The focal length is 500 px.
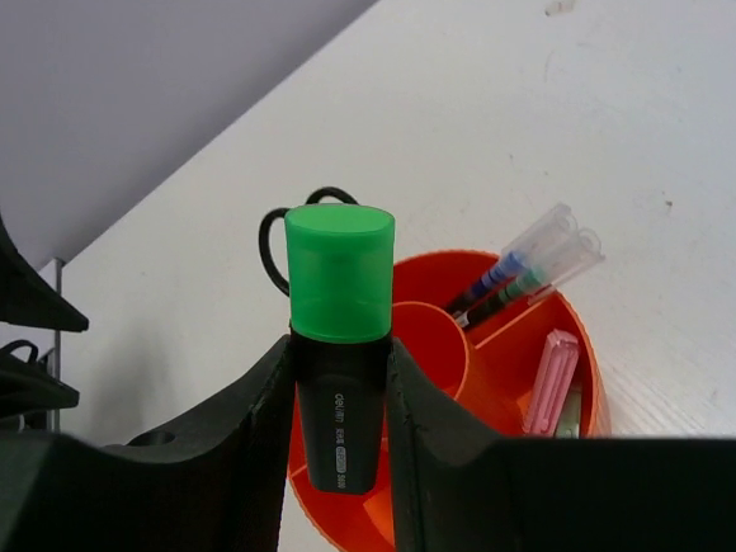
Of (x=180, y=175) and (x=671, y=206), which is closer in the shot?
(x=671, y=206)

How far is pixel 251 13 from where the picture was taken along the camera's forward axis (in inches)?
25.54

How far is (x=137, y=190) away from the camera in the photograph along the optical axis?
71.8 cm

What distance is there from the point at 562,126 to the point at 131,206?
599 mm

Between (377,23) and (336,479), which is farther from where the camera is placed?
(377,23)

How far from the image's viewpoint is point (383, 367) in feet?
0.445

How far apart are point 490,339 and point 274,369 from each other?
0.125m

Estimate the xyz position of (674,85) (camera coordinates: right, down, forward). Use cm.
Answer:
(22.3, -13.8, 36.5)

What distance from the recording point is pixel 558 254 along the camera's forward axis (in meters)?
0.200

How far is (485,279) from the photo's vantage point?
0.779 feet

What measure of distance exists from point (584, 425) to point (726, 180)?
0.202m

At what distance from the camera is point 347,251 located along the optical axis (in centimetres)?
11.6

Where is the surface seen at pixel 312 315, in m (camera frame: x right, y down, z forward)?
(-0.014, 0.010, 0.125)

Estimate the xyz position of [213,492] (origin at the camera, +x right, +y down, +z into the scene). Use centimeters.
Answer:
(-2.0, 2.8, 6.2)

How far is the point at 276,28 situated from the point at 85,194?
349 millimetres

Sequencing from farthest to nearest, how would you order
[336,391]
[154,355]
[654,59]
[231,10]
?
1. [231,10]
2. [154,355]
3. [654,59]
4. [336,391]

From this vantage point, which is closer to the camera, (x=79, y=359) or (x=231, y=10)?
(x=79, y=359)

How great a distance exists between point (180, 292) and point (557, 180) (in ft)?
1.250

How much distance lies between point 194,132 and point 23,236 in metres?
0.281

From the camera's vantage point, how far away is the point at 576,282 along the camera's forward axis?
318 mm

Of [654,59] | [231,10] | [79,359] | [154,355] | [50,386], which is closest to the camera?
[50,386]

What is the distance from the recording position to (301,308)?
0.416 feet

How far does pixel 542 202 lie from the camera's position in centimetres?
36.4
